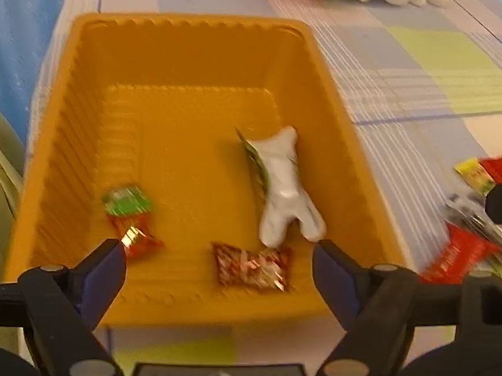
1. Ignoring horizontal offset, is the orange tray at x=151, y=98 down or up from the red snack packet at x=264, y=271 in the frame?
up
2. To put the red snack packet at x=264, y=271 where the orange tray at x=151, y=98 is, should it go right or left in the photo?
left
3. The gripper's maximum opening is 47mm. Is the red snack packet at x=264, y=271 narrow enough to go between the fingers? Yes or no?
yes
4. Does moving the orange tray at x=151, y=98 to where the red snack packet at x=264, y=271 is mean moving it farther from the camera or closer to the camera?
closer
